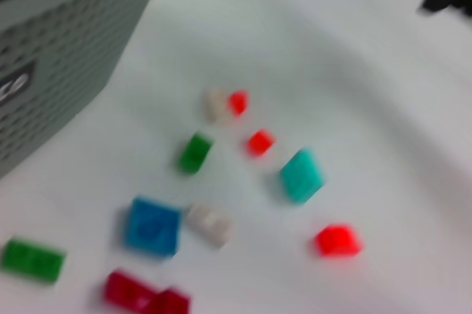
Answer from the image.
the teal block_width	3.6 cm
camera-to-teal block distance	41.0 cm
